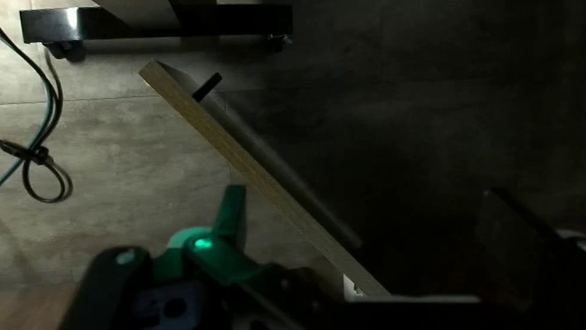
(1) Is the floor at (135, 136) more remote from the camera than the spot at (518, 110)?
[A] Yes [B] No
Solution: B
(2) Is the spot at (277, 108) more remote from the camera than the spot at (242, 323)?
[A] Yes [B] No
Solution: A
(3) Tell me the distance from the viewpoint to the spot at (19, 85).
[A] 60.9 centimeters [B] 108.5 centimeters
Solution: B
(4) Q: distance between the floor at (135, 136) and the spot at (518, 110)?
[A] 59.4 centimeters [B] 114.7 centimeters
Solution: B
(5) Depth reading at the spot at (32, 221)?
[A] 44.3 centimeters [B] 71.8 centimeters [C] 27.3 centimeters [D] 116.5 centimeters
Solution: D
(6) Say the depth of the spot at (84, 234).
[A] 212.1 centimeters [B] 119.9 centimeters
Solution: B
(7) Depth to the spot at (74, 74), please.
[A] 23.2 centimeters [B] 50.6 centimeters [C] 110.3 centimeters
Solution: C
